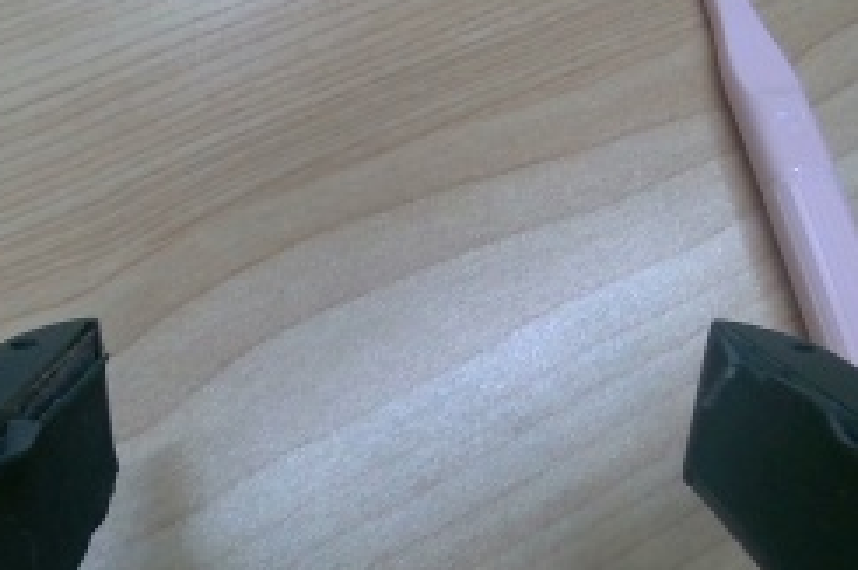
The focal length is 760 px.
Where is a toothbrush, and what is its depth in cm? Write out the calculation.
Pixel: (835, 285)
Opposite edges: (762, 194), (831, 168)
Size in the image = √((831 − 762)² + (194 − 168)²) = 74 px
True size ≈ 1.2 cm
Depth = focal length × true size / size in the image = 760 × 1.2 / 74 = 12.3 cm
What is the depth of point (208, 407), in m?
0.122
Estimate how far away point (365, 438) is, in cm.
12.1
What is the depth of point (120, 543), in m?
0.115
